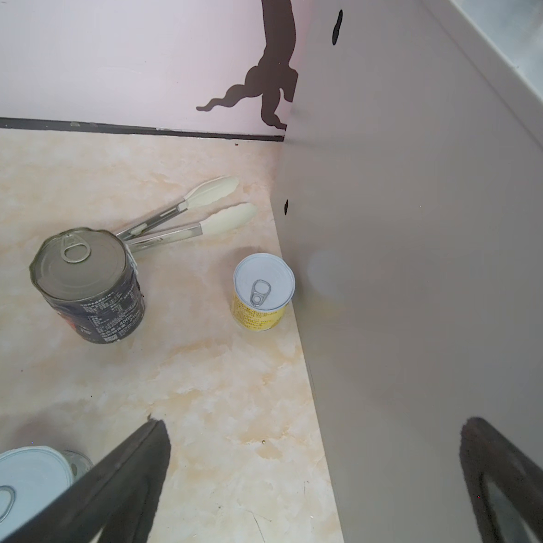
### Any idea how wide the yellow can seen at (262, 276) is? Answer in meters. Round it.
0.07 m

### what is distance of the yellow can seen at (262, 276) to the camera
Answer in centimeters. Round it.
38 cm

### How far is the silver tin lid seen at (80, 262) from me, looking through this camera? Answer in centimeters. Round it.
28 cm

